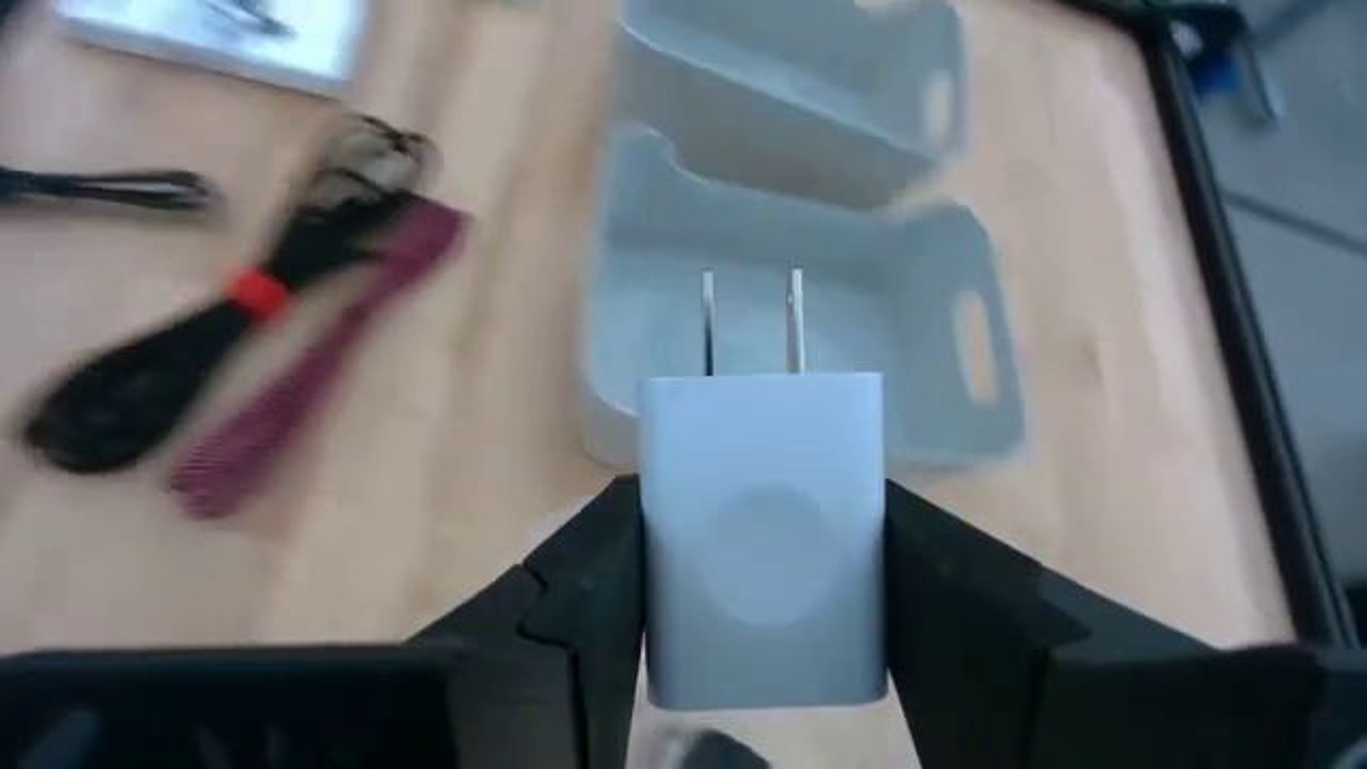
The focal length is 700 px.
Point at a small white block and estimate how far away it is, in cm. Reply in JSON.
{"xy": [763, 532], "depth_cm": 8.7}
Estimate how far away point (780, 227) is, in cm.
34.9
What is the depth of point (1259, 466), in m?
0.437
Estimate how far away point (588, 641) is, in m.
0.065
